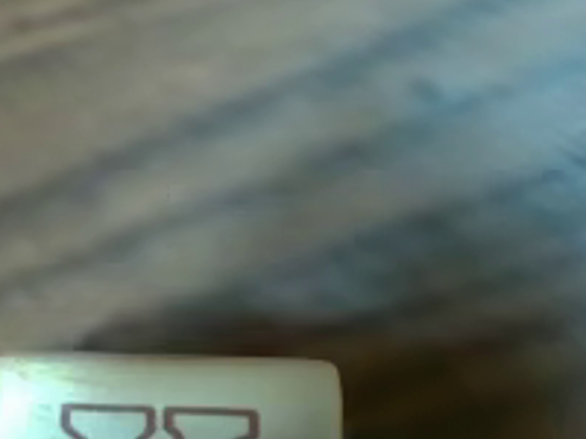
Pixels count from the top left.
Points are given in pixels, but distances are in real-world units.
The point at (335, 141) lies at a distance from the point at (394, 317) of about 2.2 cm.
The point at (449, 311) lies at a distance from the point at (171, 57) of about 4.6 cm.
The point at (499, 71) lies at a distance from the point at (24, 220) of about 6.2 cm.
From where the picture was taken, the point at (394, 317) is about 11.3 cm away.
